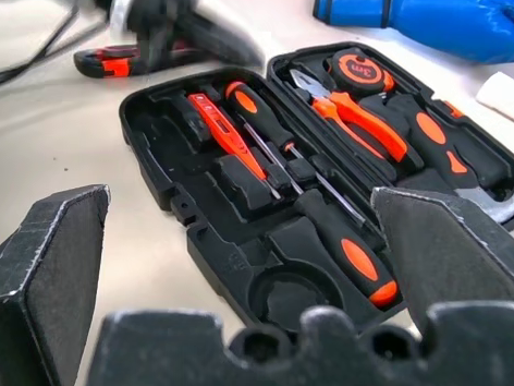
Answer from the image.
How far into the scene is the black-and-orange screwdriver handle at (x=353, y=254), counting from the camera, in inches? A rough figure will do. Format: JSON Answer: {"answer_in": 11}
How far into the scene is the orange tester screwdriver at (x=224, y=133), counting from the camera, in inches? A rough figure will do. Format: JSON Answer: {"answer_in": 13}
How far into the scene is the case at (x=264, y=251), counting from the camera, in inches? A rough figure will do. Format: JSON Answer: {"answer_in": 11}
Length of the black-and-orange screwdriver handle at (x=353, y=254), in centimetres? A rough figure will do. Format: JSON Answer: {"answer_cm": 9}
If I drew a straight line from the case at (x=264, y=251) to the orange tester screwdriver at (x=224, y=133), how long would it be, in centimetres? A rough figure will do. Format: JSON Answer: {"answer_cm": 10}
